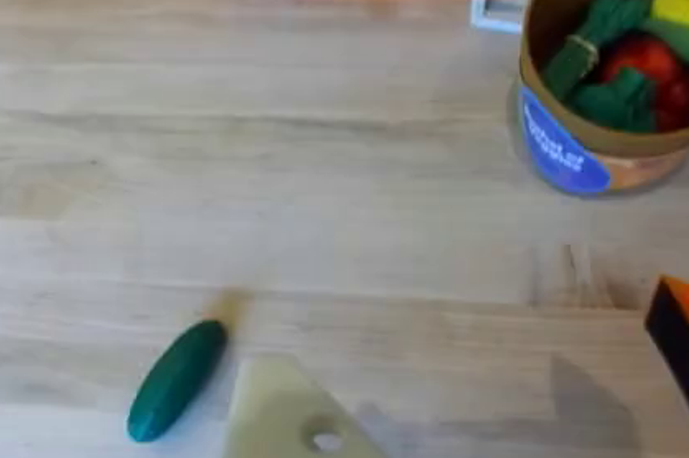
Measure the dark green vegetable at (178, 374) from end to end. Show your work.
Real size ~ 9.4 cm
Endpoints: (131, 438), (218, 322)
Size in pixels = sqrt((218 - 131)**2 + (438 - 322)**2) = 145 px
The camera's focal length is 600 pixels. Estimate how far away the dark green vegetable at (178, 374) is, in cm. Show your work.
Depth = focal length * real size / size in pixels = 600 * 9.4 / 145 = 38.9 cm
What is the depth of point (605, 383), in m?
0.403
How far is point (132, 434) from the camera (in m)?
0.397
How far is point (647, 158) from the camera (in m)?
0.384
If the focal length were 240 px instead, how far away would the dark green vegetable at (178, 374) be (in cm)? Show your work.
Depth = focal length * real size / size in pixels = 240 * 9.4 / 145 = 15.6 cm
